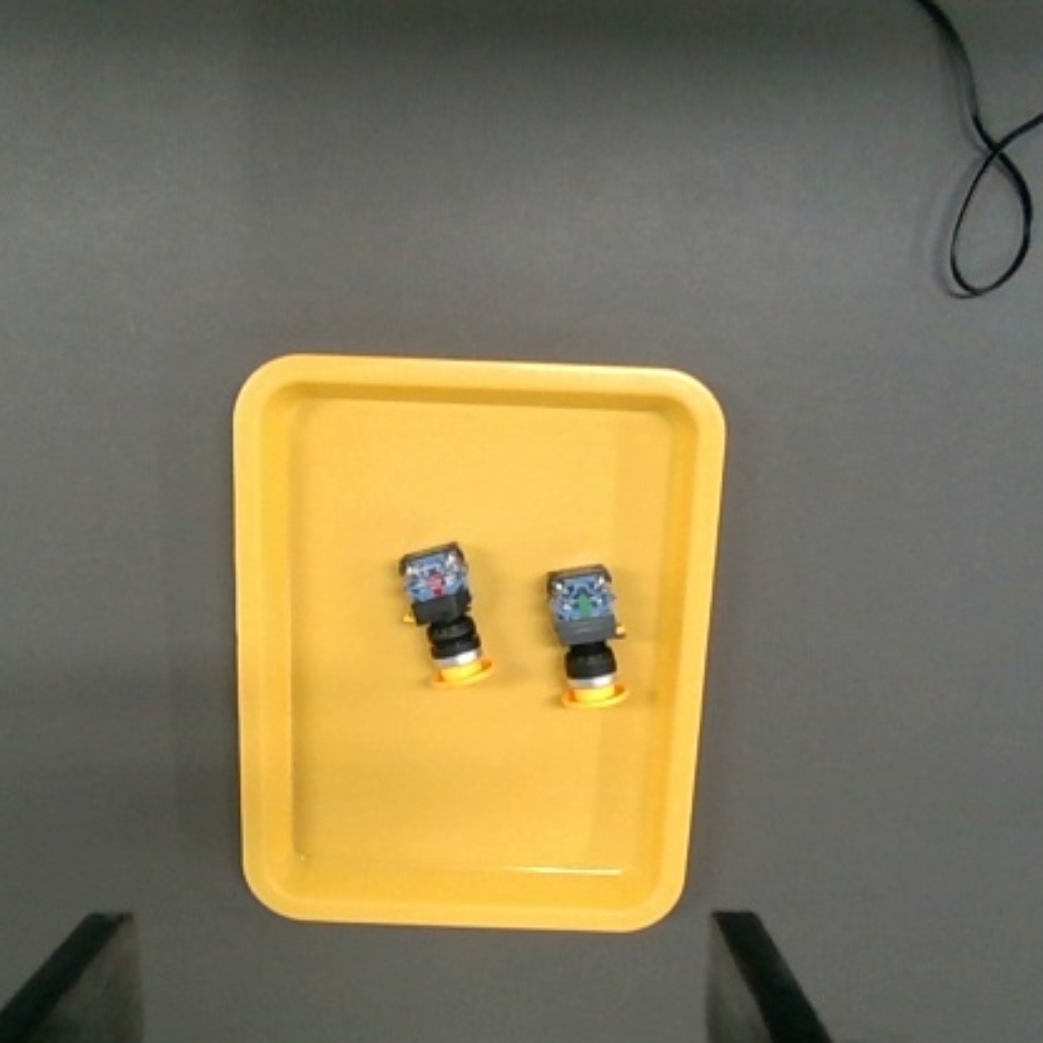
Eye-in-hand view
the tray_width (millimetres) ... 264
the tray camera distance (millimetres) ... 597
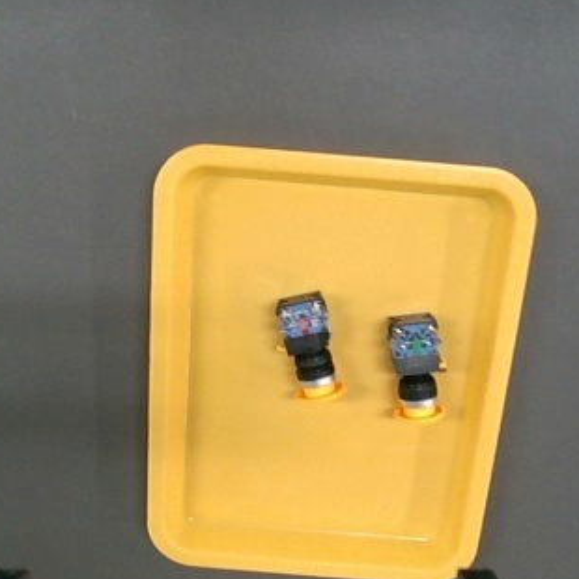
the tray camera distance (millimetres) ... 593
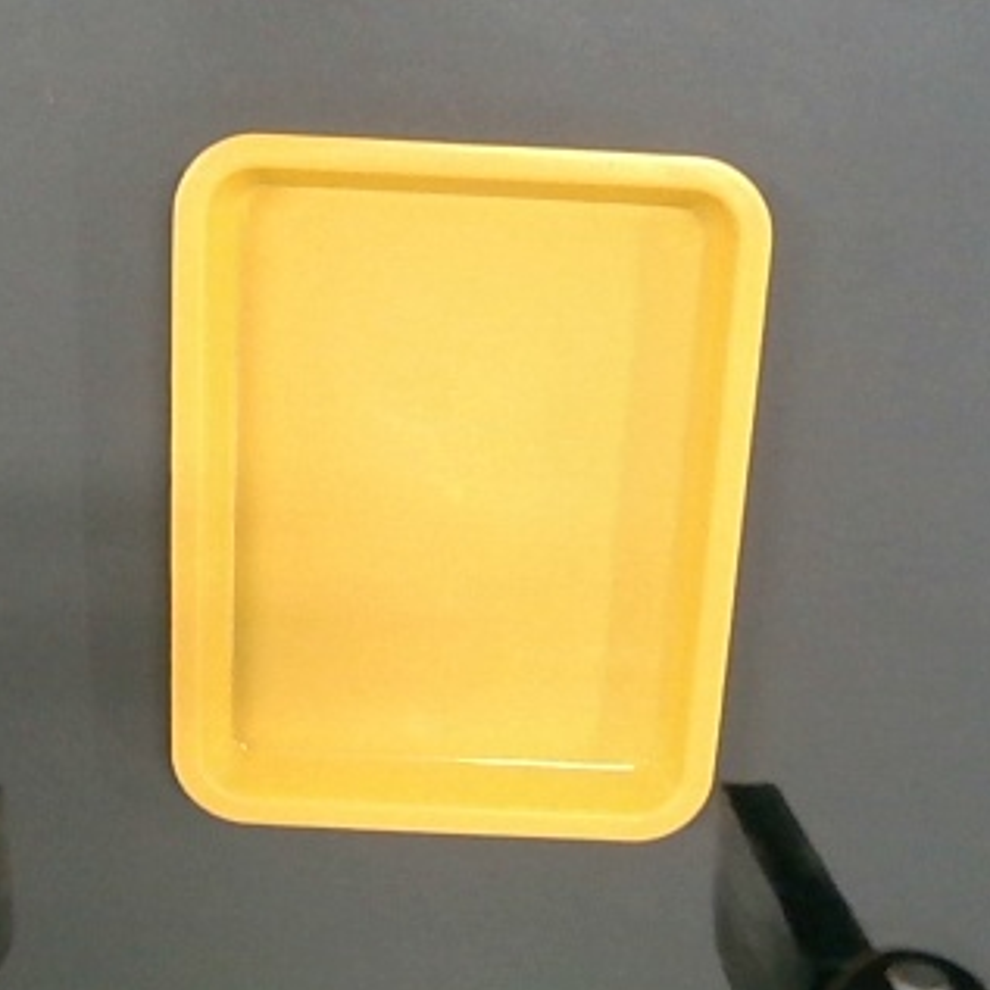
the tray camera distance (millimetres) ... 572
